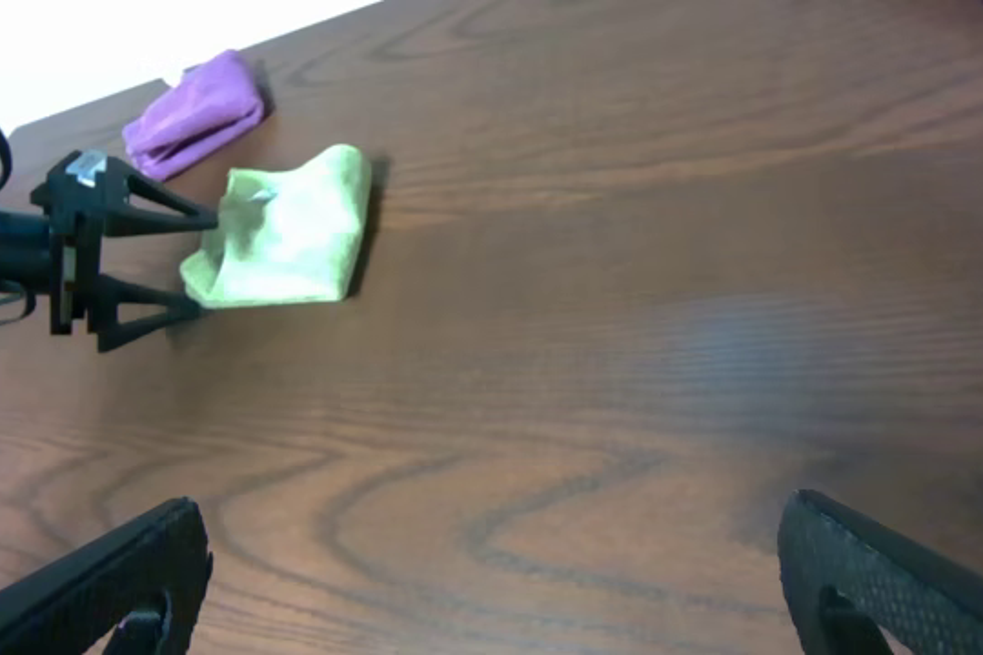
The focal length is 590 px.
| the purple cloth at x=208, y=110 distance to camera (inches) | 24.0 |
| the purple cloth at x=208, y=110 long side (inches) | 5.8 |
